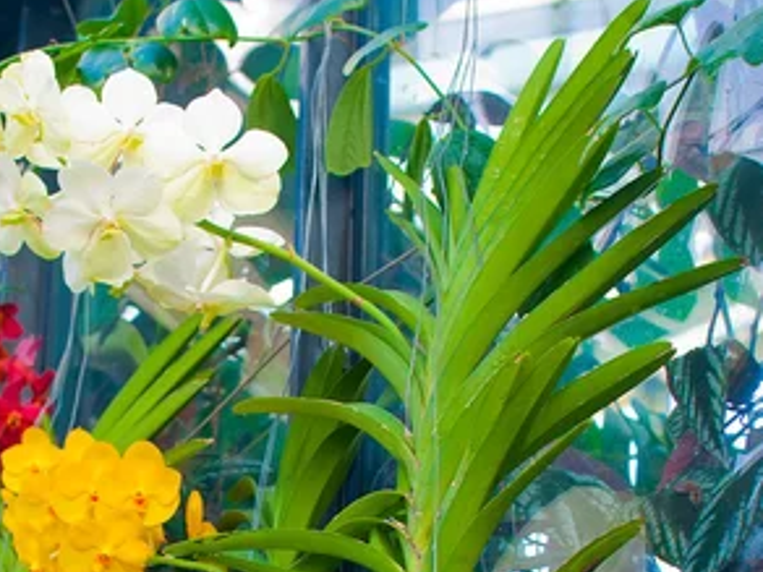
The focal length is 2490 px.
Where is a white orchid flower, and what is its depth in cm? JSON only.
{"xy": [215, 160], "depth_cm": 146.8}
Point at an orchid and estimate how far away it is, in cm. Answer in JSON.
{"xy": [87, 518], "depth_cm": 150.6}
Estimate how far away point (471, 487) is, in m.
1.306
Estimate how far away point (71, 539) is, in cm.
150.9
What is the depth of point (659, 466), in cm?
143.3
